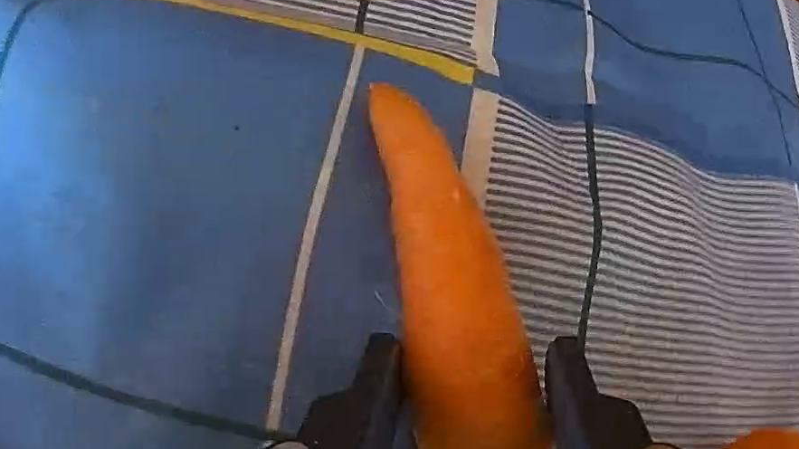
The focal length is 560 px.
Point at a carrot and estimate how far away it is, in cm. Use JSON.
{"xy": [483, 429], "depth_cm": 10.4}
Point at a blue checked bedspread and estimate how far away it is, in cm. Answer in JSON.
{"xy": [96, 237], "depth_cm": 11.2}
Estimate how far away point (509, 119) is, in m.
0.163
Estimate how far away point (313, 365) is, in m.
0.122
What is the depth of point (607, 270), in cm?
15.5
